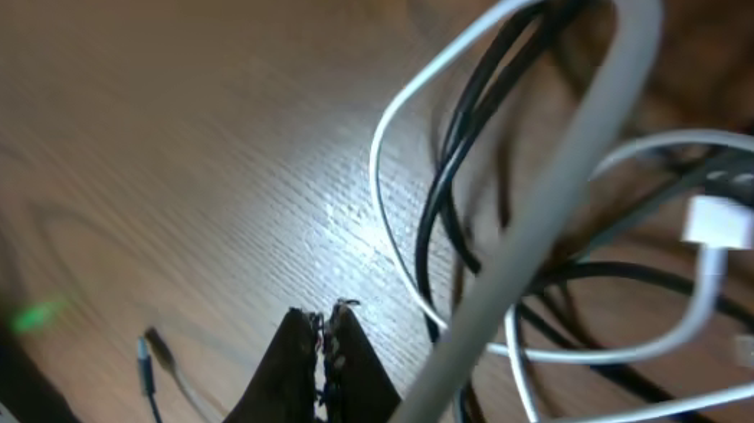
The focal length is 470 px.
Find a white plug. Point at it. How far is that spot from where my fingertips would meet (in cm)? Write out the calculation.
Where the fingertips would meet: at (308, 356), depth ≈ 9.5 cm
White plug: at (721, 223), depth ≈ 13.8 cm
Ahead = object depth − fingertip depth = 13.8 − 9.5 = 4.3 cm
Right of the fingertips ≈ 12.4 cm
Down from the fingertips ≈ -2.3 cm
Straight-line distance = √(ahead² + right² + down²) = √(4.3² + 12.4² + (-2.3)²) = 13.3 cm
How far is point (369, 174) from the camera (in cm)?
19.2
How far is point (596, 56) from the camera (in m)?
0.144
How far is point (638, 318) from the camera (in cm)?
15.9
